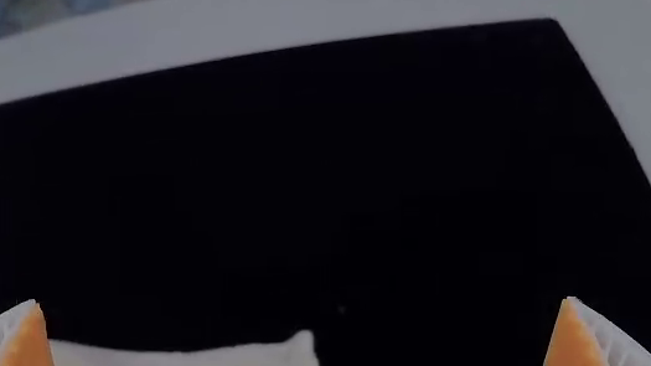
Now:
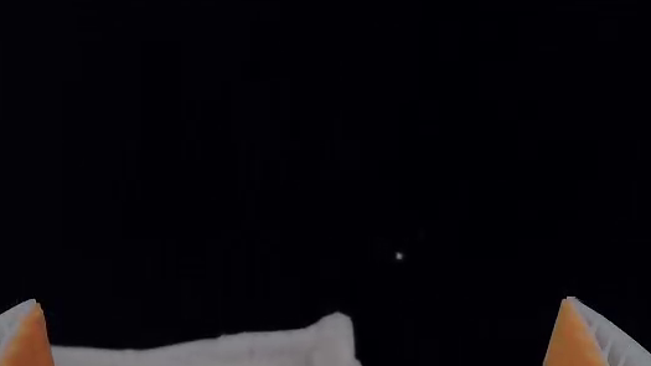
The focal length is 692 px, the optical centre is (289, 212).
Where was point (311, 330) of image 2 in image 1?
[284, 343]
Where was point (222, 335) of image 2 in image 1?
[237, 345]
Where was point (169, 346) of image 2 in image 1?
[205, 350]
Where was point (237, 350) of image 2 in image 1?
[246, 352]
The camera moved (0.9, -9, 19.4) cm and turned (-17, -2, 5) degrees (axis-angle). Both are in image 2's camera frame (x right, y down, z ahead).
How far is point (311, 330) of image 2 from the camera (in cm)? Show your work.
Same point in image 1: (284, 343)
Lens distortion: small
Without the rotation = (284, 343) rotated by (17, 2, -5) degrees = (311, 135)
Shift in y = 135 - 330 = -195 px
Pixels from centre = 135 - 212 = -77 px
Depth = (focal length * move down - pixels from centre * move ahead) / shift = (692 * (-9) - (-77) * 19.4) / (-195) = (-6228 - (-1493.8)) / (-195) = -4734.2 / (-195) = 24.3 cm
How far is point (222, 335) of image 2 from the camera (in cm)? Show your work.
Same point in image 1: (237, 345)
Lens distortion: small
Without the rotation = (237, 345) rotated by (17, 2, -5) degrees = (265, 141)
Shift in y = 141 - 335 = -194 px
Pixels from centre = 141 - 212 = -71 px
Depth = (focal length * move down - pixels from centre * move ahead) / shift = (692 * (-9) - (-71) * 19.4) / (-194) = (-6228 - (-1377.4)) / (-194) = -4850.6 / (-194) = 25.0 cm
